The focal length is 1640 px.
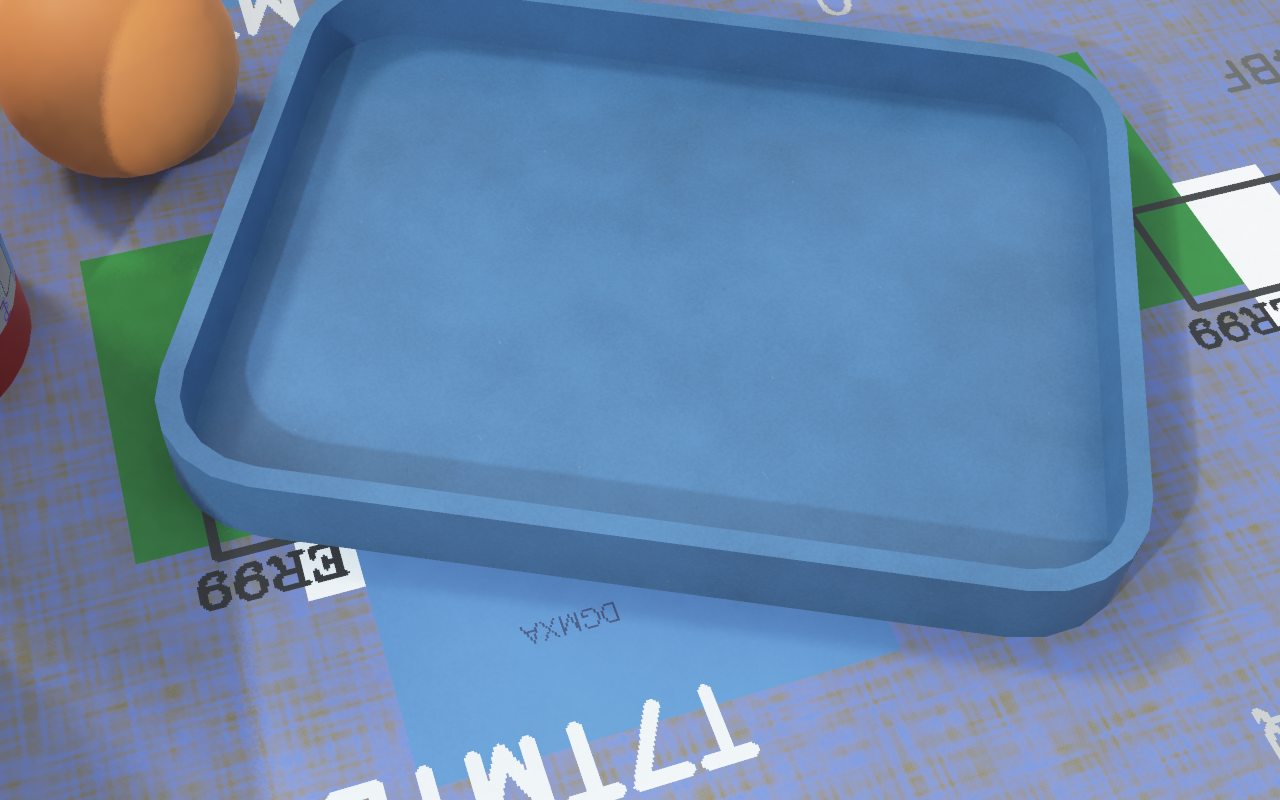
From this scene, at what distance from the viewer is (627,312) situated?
402 millimetres

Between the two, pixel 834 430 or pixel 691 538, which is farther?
pixel 834 430

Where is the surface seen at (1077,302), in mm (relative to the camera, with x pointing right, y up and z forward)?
(109, 24, 411)

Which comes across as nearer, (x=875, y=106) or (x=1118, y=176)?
(x=1118, y=176)

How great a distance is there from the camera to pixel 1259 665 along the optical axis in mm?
354

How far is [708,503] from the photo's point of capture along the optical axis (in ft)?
1.213

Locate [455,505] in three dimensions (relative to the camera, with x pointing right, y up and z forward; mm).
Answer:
(-39, -22, 346)

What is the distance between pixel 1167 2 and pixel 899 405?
0.182 meters

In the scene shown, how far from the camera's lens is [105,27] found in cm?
38.4

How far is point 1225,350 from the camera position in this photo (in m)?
0.407

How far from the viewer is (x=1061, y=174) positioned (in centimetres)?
43.8

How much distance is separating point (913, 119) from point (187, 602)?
0.756 ft

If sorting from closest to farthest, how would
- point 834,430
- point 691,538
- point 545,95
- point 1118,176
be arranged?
point 691,538 → point 834,430 → point 1118,176 → point 545,95

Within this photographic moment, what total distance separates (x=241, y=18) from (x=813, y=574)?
0.789ft

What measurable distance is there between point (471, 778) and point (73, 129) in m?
0.184

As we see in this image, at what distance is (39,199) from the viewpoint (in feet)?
1.380

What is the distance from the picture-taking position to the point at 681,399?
387 mm

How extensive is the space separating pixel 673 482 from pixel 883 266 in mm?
86

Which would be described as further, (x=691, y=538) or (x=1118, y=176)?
(x=1118, y=176)

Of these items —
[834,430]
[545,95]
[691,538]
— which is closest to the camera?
[691,538]

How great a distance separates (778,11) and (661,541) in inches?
7.83

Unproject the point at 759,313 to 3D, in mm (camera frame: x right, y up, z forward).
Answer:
(29, 21, 404)

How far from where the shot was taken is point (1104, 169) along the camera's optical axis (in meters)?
0.421
